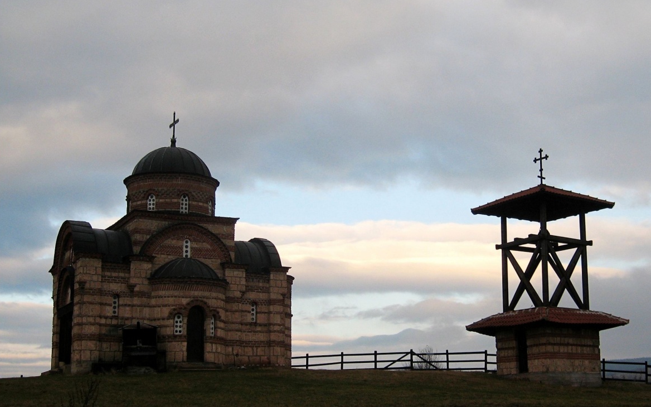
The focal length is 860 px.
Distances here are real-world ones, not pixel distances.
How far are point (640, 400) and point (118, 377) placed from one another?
20.3 metres

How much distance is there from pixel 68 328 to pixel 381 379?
1692 cm

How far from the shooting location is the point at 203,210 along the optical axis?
149ft

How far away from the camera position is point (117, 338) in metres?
40.6

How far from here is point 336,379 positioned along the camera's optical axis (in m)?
34.6

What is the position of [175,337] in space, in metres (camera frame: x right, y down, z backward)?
(-6.97, 6.27, -40.36)

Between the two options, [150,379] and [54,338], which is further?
[54,338]

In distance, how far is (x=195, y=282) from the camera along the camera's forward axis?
41.0 metres

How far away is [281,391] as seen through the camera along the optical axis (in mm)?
30396

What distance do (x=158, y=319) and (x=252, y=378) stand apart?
25.8ft

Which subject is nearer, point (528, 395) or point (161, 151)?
point (528, 395)

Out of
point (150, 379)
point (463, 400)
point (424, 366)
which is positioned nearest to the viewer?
point (463, 400)

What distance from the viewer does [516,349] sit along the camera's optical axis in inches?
1435

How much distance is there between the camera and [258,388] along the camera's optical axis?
1219 inches

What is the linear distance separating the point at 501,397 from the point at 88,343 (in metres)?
20.1

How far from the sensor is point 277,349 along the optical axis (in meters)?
44.1

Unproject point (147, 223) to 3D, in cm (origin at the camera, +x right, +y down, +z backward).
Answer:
(-891, 100, -4350)

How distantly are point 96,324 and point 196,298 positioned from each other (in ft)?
15.4

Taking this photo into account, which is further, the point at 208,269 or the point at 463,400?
the point at 208,269

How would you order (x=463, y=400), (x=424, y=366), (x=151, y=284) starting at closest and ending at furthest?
1. (x=463, y=400)
2. (x=151, y=284)
3. (x=424, y=366)

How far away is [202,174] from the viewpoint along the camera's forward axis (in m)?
45.8

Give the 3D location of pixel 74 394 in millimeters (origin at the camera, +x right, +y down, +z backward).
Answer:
(-8125, 6208, -28220)

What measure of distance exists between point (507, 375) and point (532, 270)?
466 cm
